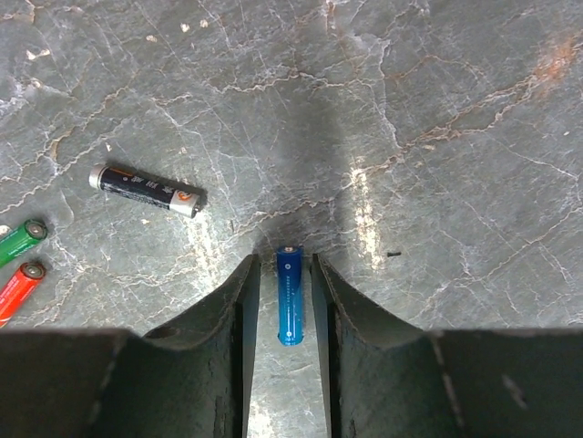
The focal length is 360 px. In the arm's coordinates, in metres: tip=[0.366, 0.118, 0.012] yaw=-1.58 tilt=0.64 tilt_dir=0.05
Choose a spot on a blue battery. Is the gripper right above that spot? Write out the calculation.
Blue battery: pixel (290, 296)
Where the gripper would land: (284, 263)
Error right in the picture ≈ 0.002 m
Error up in the picture ≈ -0.013 m
Picture right, in the arm's axes = (cos(yaw), sin(yaw)) = (cos(-1.58), sin(-1.58)) = (-0.009, -1.000)
Picture up, in the arm's axes = (-sin(yaw), cos(yaw)) = (1.000, -0.009)
Move = error right × picture right + error up × picture up = 0.002 × (-0.009, -1.000) + (-0.013) × (1.000, -0.009) = (-0.013, -0.002) m
Target = tip + move = (0.366, 0.118) + (-0.013, -0.002) = (0.353, 0.116) m
Length of the move = √((-0.013)² + (-0.002)²) = 0.013 m
Lined up (within 0.02 m)? 0.013 < 0.02, so yes
